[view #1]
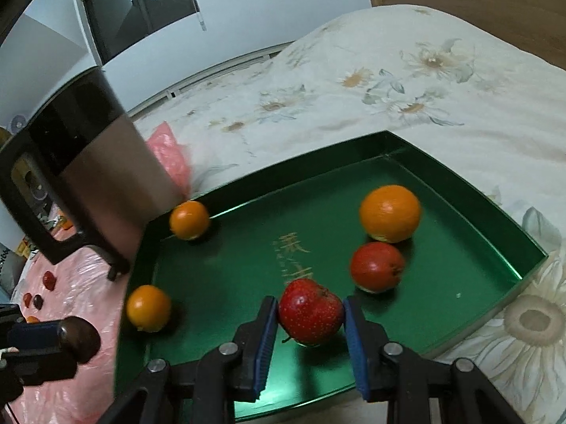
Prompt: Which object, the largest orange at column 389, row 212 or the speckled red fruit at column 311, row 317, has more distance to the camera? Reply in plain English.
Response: Looks like the largest orange.

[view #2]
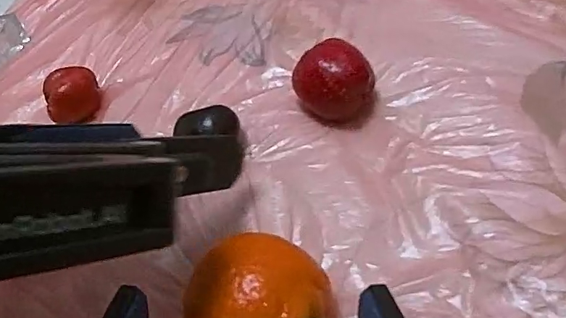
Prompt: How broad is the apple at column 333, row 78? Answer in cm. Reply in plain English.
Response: Around 3.4 cm across.

